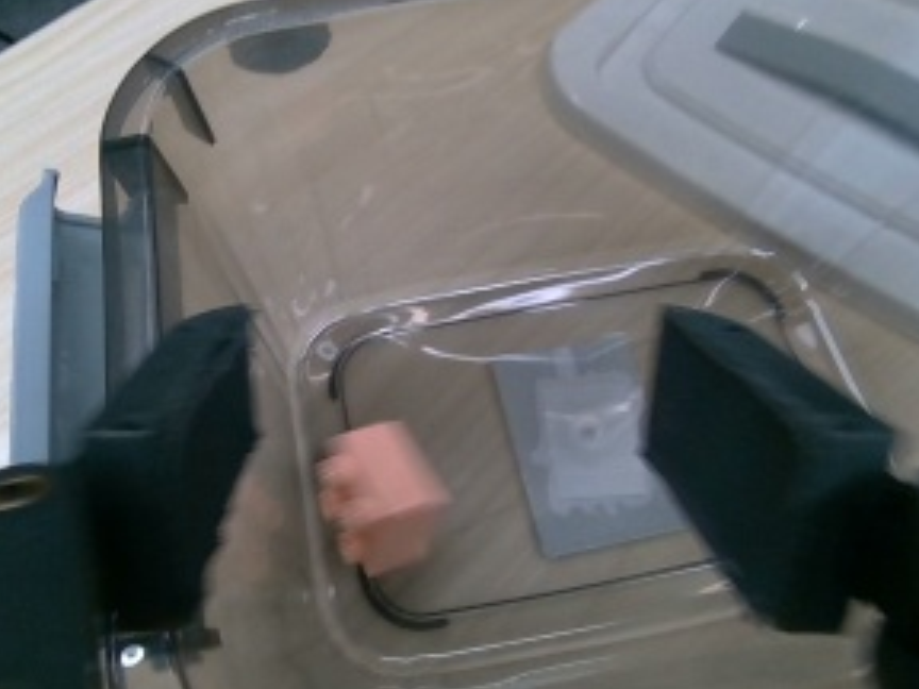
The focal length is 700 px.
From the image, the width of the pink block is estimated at 3.4 centimeters.
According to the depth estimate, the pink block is 20.1 centimeters from the camera.
